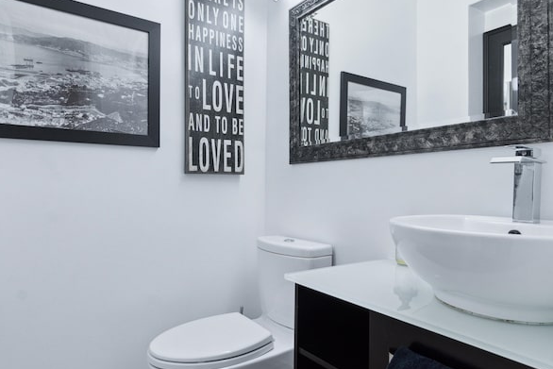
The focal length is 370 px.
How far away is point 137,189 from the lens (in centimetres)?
167

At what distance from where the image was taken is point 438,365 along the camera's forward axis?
2.33 ft

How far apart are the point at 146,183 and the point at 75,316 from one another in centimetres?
63

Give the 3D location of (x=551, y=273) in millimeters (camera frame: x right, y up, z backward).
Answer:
(460, -148, -625)

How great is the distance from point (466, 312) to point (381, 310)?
0.17 meters

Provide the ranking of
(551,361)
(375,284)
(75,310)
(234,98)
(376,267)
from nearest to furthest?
1. (551,361)
2. (375,284)
3. (376,267)
4. (75,310)
5. (234,98)

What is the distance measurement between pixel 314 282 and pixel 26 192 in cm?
117

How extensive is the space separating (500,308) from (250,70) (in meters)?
1.66

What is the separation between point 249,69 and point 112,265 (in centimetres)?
122

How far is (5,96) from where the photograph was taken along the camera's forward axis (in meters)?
1.37

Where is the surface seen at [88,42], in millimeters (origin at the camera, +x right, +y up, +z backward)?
(-802, 603, -1538)

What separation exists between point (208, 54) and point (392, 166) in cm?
108

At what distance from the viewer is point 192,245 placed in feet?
5.98

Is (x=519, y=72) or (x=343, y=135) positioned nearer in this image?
(x=519, y=72)

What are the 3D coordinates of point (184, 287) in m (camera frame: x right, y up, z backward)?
(-0.45, -0.51, -1.80)

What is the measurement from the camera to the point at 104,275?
158 cm

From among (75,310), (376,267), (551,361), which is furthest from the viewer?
(75,310)

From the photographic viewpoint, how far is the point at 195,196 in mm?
1830

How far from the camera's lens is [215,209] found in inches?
74.4

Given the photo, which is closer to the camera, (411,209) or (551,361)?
(551,361)

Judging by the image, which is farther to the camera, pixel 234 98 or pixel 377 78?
pixel 234 98

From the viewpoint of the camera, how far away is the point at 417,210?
1.28 meters

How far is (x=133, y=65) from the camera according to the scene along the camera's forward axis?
1649 millimetres
